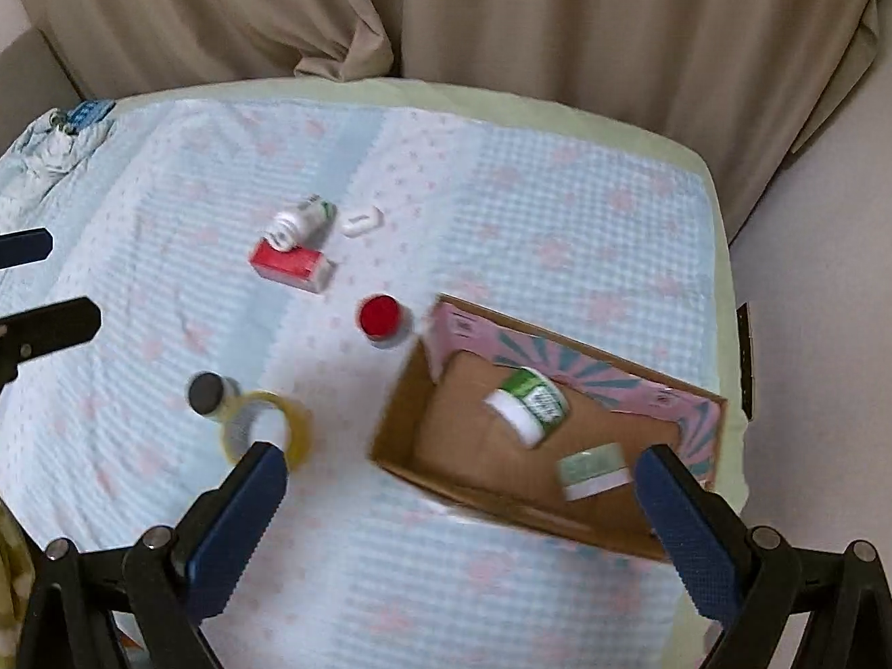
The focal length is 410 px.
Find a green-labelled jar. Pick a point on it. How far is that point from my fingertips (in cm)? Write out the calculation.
Where the fingertips would meet: at (459, 441), depth ≈ 12.9 cm
Green-labelled jar: at (527, 406), depth ≈ 38.3 cm
Forward = object depth − fingertip depth = 38.3 − 12.9 = 25.4 cm
Right of the fingertips ≈ 6.7 cm
Down from the fingertips ≈ 3.7 cm
Straight-line distance = √(forward² + right² + down²) = √(25.4² + 6.7² + 3.7²) = 26.5 cm
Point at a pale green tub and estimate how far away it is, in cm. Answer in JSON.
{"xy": [592, 470], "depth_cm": 35.3}
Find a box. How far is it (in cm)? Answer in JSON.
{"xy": [402, 409], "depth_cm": 37.6}
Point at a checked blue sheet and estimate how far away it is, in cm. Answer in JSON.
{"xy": [524, 220], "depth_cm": 54.0}
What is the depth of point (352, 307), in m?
0.495
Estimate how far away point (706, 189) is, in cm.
56.4
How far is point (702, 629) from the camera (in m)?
0.319
